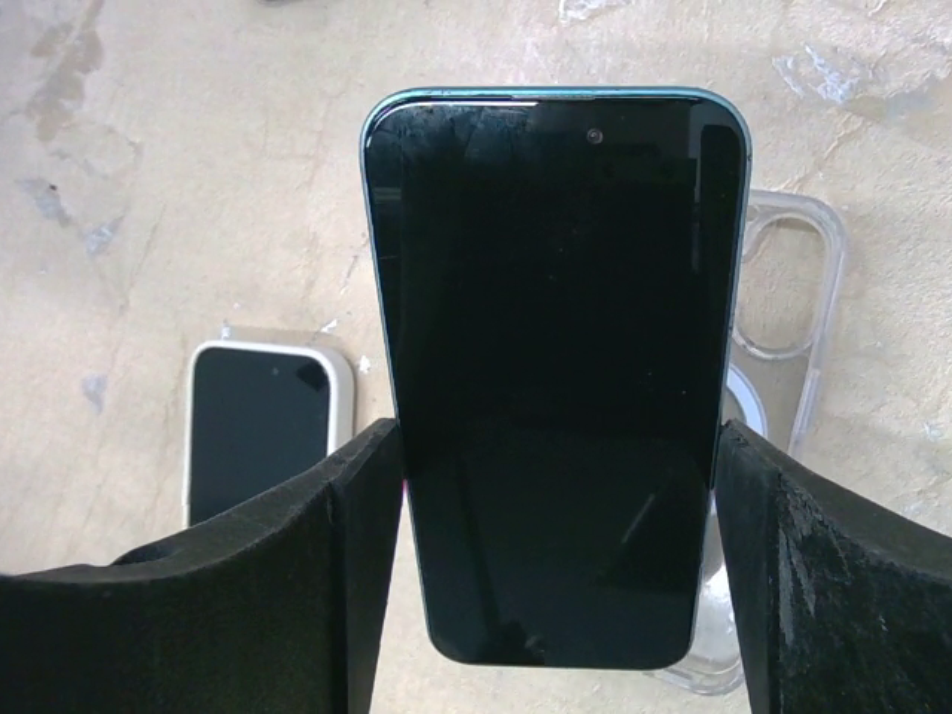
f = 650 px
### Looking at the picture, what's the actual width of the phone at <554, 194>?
Around 7.0 cm across.

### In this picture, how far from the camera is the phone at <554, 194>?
The phone at <554, 194> sits about 12.2 cm away.

